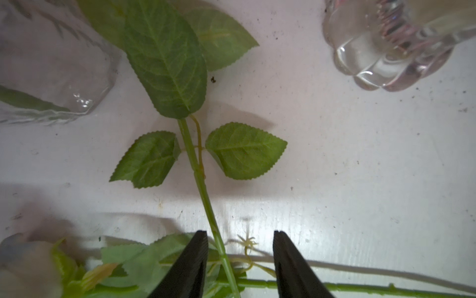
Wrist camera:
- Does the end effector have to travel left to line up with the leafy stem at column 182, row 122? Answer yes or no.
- yes
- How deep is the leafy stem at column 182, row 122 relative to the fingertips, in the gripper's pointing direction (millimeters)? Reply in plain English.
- Approx. 40 mm.
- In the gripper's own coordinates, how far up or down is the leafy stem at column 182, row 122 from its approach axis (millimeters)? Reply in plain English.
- You need 52 mm up.
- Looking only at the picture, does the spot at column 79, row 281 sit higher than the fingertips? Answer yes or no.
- No.
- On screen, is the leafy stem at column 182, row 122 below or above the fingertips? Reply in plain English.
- In the shot, the leafy stem at column 182, row 122 is above the fingertips.
